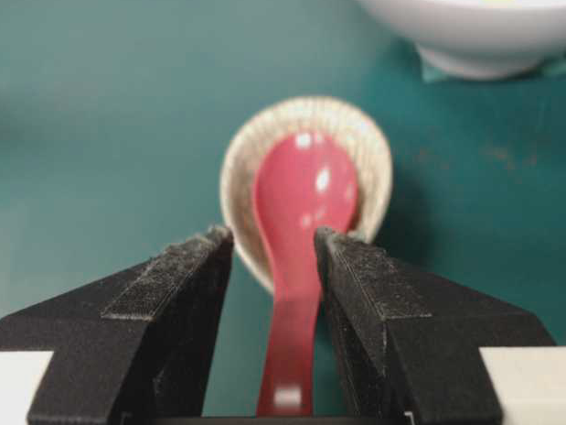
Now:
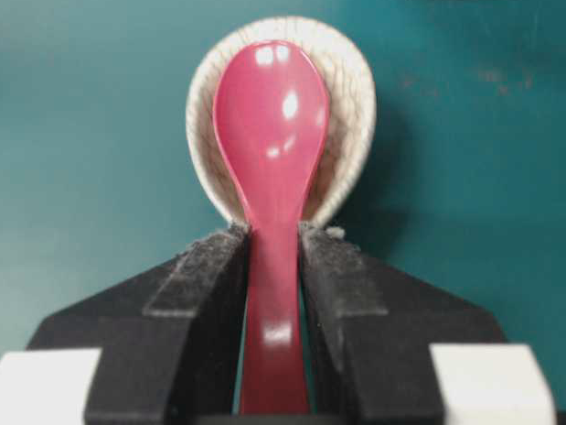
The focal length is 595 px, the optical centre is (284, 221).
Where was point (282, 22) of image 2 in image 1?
[311, 104]
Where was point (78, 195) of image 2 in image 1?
[118, 248]
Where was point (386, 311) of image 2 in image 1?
on the gripper
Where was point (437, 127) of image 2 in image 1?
[449, 198]
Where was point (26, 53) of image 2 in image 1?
[78, 120]
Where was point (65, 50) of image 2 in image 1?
[113, 119]
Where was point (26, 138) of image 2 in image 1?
[73, 196]
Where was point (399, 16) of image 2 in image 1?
[415, 98]
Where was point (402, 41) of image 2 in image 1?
[418, 120]
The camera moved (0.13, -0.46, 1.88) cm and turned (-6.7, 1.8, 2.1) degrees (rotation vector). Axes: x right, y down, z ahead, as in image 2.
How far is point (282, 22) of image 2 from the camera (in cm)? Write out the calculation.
Match in image 1: (311, 104)
Lens distortion: small
Without the rotation = (311, 104) rotated by (6.7, -1.8, -2.1) degrees = (287, 29)
Parallax in y = 29 - 22 = 7 px, too small to triangulate
Depth ≈ 21.1 cm
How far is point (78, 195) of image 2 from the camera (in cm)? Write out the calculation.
Match in image 1: (118, 248)
Lens distortion: small
Without the rotation = (118, 248) rotated by (6.7, -1.8, -2.1) degrees = (97, 185)
Parallax in x = 97 - 78 = 19 px
Pixels from centre = 97 - 284 = -187 px
Depth = (focal length * move right - pixels from centre * move ahead) / parallax = (595 * 0.13 - (-187) * 1.88) / 19 = (77.35 - (-351.56)) / 19 = 428.91 / 19 = 22.6 cm
